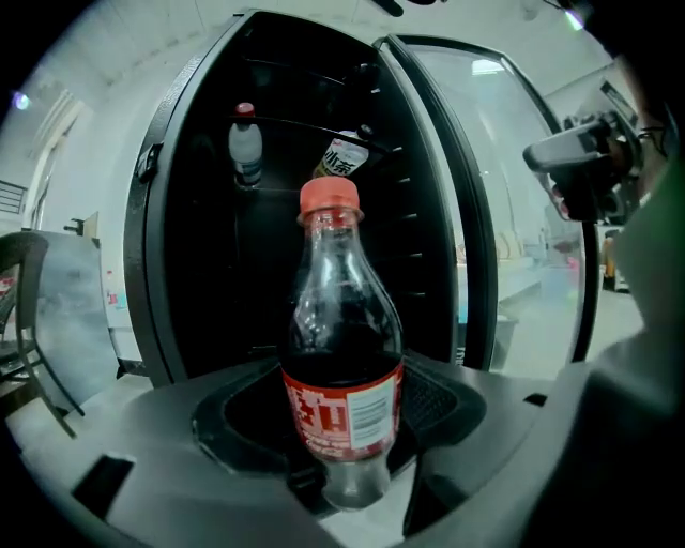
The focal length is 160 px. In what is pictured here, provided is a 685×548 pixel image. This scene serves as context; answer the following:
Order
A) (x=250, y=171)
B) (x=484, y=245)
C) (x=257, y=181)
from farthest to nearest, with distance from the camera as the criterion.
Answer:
(x=257, y=181) > (x=250, y=171) > (x=484, y=245)

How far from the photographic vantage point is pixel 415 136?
223mm

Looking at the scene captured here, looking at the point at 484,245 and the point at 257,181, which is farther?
the point at 257,181

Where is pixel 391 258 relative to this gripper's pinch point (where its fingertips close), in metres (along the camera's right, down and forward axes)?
(0.088, -0.086, 0.206)

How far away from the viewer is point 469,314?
204 mm

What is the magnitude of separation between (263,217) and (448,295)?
434 mm

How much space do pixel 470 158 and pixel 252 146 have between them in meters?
0.37

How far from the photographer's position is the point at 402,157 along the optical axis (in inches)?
10.07

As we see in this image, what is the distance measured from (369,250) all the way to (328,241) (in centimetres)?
30.3

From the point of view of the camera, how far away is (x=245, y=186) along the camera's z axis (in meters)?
0.33

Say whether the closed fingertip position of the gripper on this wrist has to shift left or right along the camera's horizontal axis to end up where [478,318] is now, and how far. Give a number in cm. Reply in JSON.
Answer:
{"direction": "right", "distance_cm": 18.8}

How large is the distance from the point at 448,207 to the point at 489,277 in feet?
0.41

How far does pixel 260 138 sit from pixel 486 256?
42.4 cm

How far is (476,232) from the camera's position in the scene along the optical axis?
0.597ft

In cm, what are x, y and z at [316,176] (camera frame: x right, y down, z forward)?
(-7.2, -26.6, 39.3)

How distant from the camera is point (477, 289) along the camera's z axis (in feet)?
0.62

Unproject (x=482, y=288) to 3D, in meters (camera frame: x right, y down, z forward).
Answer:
(0.193, 0.019, 0.183)

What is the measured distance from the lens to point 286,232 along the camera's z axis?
0.40 meters

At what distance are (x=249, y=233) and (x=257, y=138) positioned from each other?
21.4 centimetres

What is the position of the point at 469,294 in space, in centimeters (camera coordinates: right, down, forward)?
(18.7, 3.0, 20.3)

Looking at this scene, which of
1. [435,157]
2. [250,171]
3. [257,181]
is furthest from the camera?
[257,181]

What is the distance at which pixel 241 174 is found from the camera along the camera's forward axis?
27.6cm

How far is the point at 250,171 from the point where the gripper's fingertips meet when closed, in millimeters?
372

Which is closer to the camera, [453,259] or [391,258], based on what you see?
[453,259]

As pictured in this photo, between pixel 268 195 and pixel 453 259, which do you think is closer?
pixel 453 259

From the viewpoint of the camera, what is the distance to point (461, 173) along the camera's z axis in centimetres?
18.5
